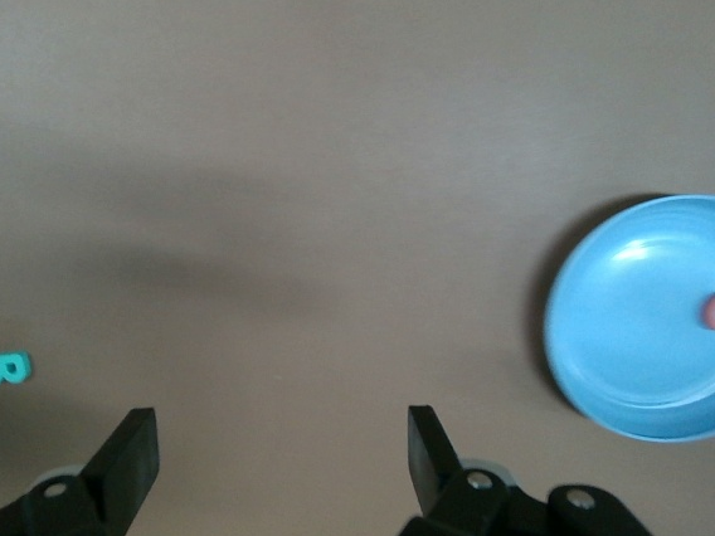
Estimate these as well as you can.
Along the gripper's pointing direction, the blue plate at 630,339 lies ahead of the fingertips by 22 cm.
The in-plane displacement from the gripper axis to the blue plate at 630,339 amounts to 27 cm right and 5 cm down.
